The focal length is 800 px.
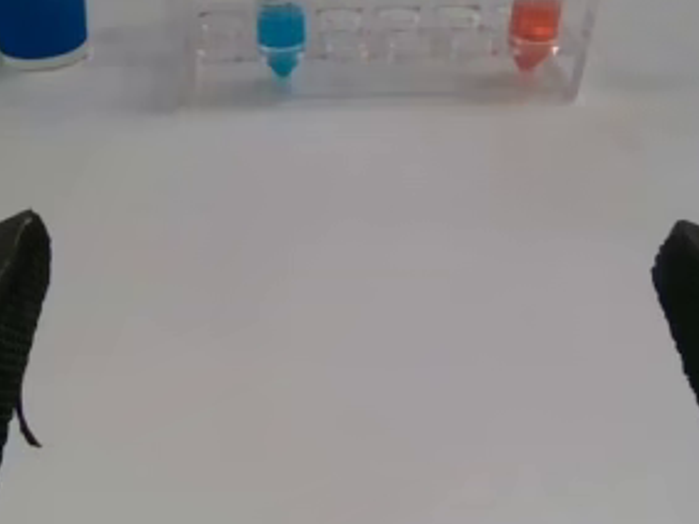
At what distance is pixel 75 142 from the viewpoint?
432 mm

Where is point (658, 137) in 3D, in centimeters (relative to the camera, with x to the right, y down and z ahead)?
(16.7, -6.8, 45.2)

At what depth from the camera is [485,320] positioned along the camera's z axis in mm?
335

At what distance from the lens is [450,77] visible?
479mm

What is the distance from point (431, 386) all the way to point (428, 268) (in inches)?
2.76

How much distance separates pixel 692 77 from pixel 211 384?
36.9 cm

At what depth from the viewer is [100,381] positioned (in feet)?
0.984

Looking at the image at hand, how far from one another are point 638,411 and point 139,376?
186 millimetres

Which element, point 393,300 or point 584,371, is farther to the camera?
point 393,300

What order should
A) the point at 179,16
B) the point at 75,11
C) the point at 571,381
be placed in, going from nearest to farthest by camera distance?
1. the point at 571,381
2. the point at 179,16
3. the point at 75,11

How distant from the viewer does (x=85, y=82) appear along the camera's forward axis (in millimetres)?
487

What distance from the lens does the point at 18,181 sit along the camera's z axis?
15.83 inches

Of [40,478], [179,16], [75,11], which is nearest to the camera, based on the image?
[40,478]

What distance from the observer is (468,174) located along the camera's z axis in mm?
417

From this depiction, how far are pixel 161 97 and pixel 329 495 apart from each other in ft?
0.954

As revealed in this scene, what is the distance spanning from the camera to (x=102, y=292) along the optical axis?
338 mm

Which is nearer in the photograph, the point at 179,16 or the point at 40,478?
the point at 40,478

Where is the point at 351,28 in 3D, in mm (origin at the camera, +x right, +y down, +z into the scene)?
(0, -130, 449)

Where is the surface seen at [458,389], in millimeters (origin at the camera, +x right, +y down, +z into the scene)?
(40, 48, 305)

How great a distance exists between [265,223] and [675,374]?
187 mm

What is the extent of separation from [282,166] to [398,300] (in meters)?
0.116

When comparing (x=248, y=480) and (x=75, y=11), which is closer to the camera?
(x=248, y=480)

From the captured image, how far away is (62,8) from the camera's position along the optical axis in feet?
1.567
